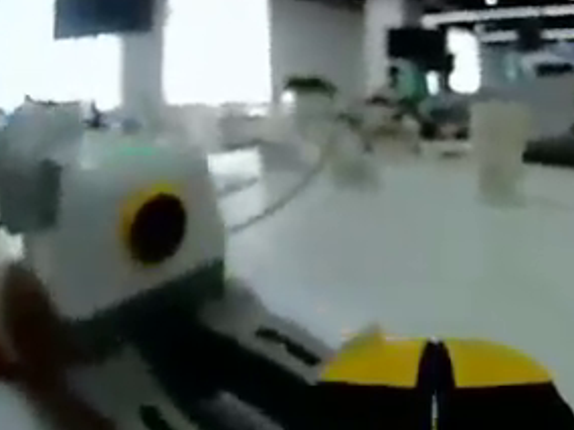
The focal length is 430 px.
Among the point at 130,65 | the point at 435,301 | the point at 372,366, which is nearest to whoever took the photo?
the point at 372,366

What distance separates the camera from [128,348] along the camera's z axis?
14.2 centimetres

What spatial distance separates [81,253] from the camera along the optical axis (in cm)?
12.4

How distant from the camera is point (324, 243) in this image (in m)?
0.43

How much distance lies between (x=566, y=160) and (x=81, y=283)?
2.706 feet

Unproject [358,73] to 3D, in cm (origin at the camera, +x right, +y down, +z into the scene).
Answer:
(99.0, -203.1, 588.6)

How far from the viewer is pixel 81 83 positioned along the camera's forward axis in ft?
12.92

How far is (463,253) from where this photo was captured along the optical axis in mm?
360

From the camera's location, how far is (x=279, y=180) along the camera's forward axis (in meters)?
0.74

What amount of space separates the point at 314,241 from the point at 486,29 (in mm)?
5368

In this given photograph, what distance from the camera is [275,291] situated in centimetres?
32.9

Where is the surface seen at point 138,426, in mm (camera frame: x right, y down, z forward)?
(-52, 67, 120)

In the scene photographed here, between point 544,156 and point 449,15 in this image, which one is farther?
point 449,15

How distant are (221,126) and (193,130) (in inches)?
12.59

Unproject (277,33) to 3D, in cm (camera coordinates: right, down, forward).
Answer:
(-21.1, -233.3, 529.5)

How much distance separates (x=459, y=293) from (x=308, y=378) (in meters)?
0.18

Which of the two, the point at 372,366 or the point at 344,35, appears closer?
the point at 372,366

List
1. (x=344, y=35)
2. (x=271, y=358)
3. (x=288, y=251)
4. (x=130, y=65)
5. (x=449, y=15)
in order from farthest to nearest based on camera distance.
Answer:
1. (x=344, y=35)
2. (x=449, y=15)
3. (x=130, y=65)
4. (x=288, y=251)
5. (x=271, y=358)

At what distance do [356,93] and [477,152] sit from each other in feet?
18.79

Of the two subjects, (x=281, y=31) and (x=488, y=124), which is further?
(x=281, y=31)

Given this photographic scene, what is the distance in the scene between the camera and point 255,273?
1.193 feet

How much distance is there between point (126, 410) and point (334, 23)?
6194 millimetres

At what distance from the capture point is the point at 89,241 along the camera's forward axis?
0.12 meters
